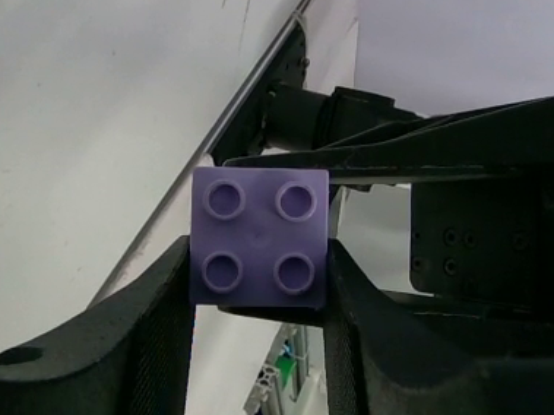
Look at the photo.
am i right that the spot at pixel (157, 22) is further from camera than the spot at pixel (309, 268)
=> yes
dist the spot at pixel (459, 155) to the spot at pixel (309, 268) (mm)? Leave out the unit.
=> 50
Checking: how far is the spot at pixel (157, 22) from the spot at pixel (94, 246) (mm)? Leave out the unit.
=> 149
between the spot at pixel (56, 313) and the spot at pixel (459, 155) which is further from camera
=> spot at pixel (56, 313)
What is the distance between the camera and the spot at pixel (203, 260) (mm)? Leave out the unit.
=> 130
